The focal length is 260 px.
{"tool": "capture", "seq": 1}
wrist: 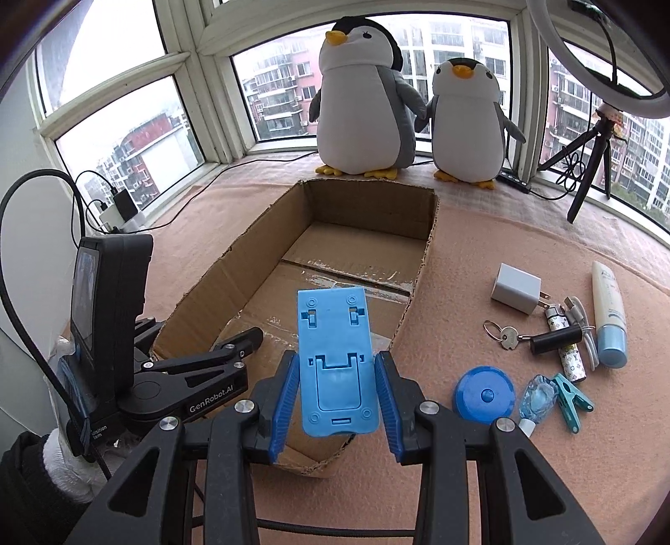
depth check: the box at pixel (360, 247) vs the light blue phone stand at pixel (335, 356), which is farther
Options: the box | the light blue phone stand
the box
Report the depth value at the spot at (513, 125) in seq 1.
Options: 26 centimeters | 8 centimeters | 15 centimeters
26 centimeters
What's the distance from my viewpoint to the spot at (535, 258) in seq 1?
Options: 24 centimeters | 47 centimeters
24 centimeters
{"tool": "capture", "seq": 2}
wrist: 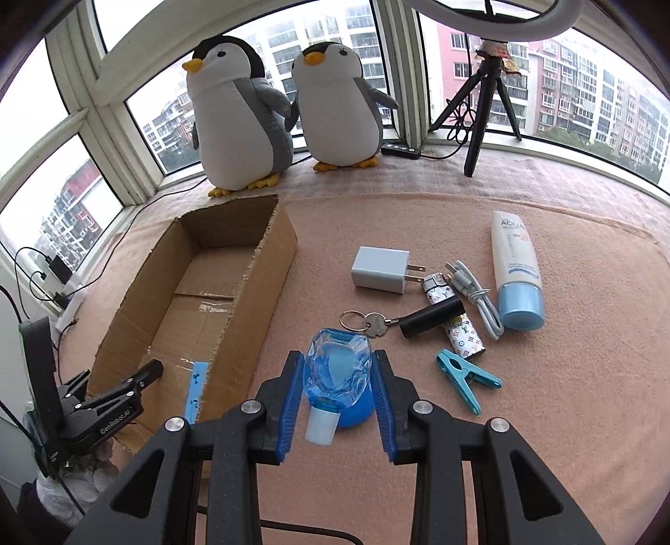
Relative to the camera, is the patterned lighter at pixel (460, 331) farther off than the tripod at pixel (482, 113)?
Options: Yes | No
No
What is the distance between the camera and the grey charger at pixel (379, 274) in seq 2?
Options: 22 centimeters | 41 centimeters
22 centimeters
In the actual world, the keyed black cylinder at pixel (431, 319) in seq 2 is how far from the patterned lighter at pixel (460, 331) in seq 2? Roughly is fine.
3 centimeters
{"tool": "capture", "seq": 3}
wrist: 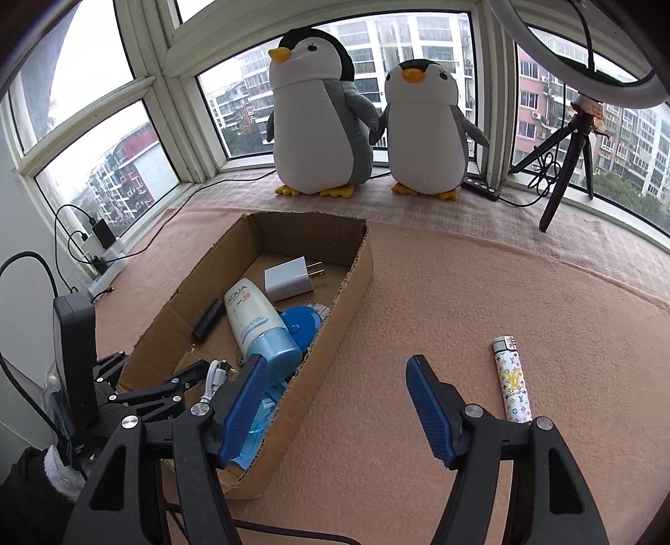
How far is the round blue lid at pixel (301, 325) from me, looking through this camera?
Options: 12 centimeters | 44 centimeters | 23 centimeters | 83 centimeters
23 centimeters
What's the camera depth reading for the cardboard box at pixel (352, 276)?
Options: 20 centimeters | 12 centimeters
20 centimeters
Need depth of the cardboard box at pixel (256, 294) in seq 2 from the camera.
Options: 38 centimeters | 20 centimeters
20 centimeters
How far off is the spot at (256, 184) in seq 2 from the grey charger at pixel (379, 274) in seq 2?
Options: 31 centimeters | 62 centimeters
31 centimeters
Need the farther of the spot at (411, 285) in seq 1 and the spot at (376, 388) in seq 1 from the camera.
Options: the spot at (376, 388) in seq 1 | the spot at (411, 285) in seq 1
the spot at (411, 285) in seq 1
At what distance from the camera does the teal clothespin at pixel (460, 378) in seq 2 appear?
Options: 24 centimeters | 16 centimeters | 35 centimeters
16 centimeters
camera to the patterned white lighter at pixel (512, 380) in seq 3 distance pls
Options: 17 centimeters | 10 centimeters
17 centimeters
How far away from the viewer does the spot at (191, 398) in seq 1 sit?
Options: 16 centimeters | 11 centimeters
11 centimeters
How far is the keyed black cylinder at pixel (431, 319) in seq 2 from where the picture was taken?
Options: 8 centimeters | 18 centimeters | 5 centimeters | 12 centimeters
18 centimeters
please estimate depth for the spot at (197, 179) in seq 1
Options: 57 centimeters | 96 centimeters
57 centimeters
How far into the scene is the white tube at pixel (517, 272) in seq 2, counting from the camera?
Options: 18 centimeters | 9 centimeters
18 centimeters
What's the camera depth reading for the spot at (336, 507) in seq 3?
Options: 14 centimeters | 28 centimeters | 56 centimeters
14 centimeters
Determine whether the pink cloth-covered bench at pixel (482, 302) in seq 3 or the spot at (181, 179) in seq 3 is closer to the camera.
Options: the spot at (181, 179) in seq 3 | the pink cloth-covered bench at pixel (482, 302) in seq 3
the pink cloth-covered bench at pixel (482, 302) in seq 3
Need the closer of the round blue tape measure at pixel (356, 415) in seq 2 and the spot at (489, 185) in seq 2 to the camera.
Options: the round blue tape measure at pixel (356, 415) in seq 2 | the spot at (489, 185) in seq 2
the round blue tape measure at pixel (356, 415) in seq 2
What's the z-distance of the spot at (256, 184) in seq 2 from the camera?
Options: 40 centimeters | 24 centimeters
40 centimeters
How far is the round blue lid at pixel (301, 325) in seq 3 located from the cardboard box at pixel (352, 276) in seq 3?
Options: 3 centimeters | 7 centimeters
7 centimeters
